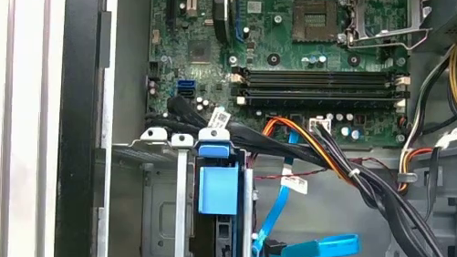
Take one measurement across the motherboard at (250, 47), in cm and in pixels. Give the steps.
Physical span ≈ 24.1 cm
Edges: (150, 46), (406, 50)
Span in pixels = √((406 − 150)² + (50 − 46)²) = 256 px
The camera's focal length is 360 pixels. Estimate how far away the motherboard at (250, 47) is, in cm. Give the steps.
Depth = focal length × physical span / span in pixels = 360 × 24.1 / 256 = 33.9 cm
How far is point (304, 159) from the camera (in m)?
0.288
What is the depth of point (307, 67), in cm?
34.1
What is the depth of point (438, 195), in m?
0.278
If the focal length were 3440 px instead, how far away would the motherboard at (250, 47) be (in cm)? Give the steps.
Depth = focal length × physical span / span in pixels = 3440 × 24.1 / 256 = 323.8 cm
